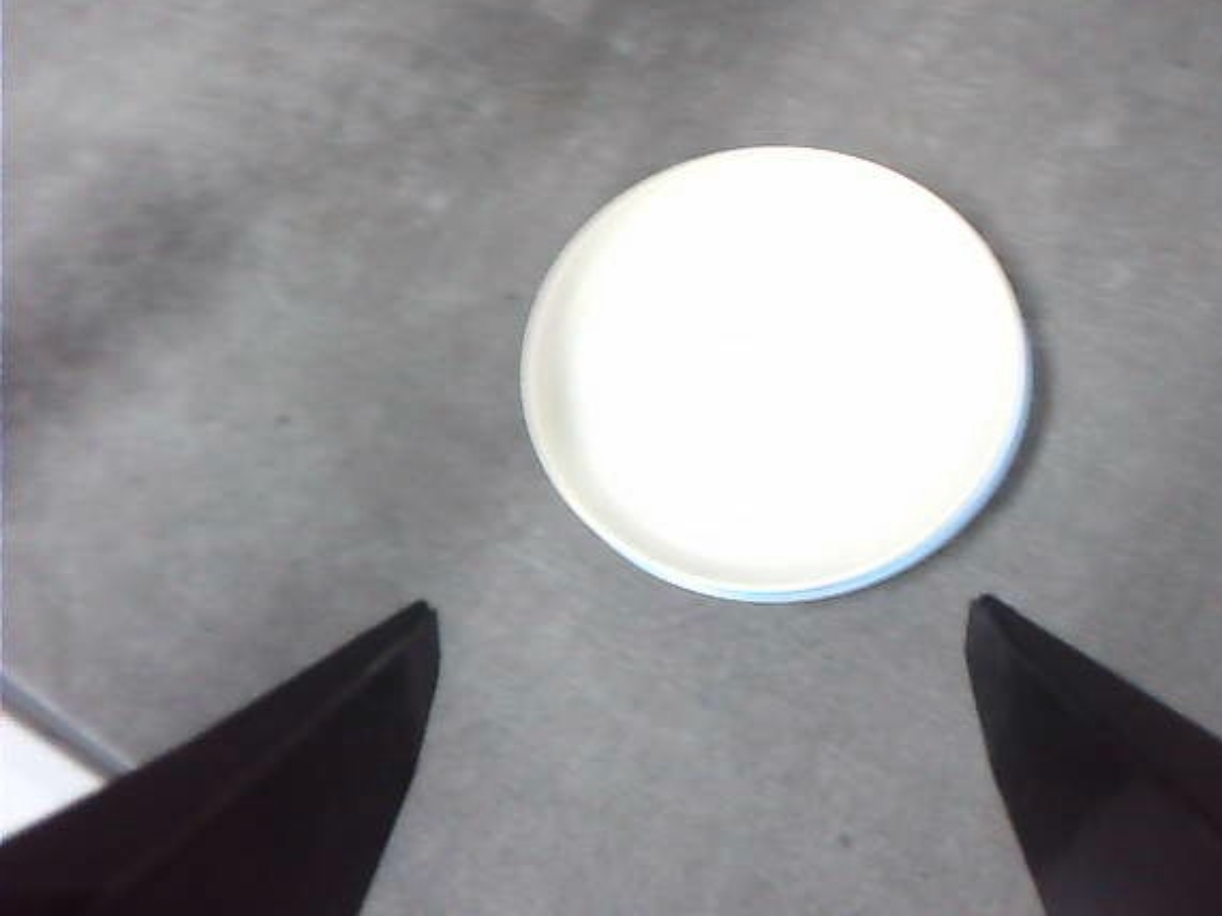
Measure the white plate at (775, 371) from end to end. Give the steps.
Actual span ≈ 21.8 cm
Endpoints: (521, 375), (1032, 375)
Apparent span = 1032 - 521 = 511 px
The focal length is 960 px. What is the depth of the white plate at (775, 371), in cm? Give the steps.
Distance = focal length * actual span / apparent span = 960 * 21.8 / 511 = 41.0 cm
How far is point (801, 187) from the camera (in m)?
0.45
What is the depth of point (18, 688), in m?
0.42
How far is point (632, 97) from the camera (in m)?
0.51
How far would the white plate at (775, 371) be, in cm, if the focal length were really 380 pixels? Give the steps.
Distance = focal length * actual span / apparent span = 380 * 21.8 / 511 = 16.2 cm
